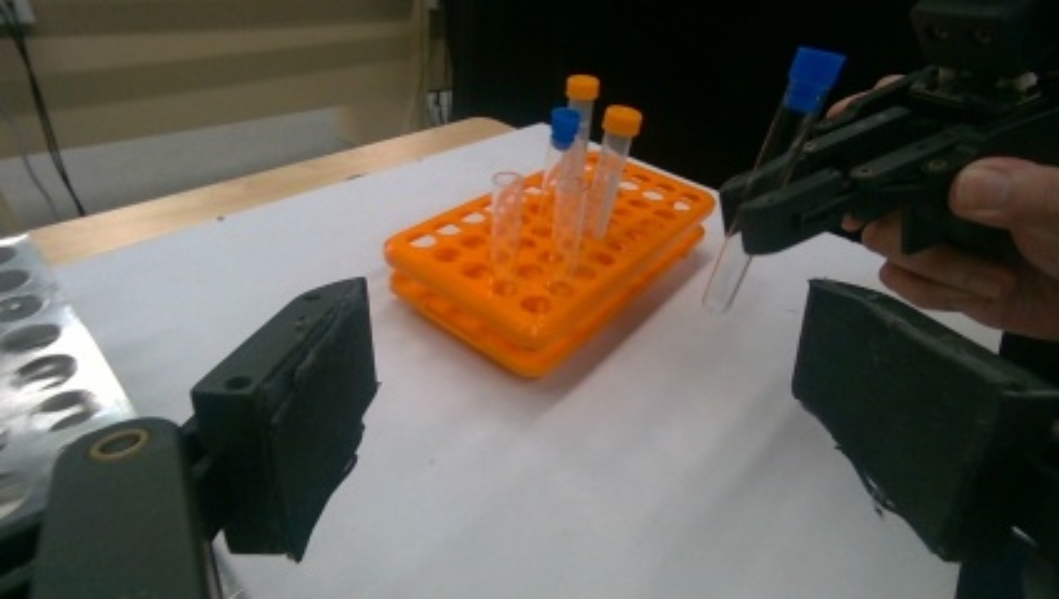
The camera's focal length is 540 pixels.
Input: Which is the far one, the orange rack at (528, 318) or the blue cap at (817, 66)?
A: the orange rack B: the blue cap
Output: A
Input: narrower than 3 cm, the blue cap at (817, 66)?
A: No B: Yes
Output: B
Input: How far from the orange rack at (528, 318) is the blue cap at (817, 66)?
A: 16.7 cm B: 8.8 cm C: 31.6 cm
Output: A
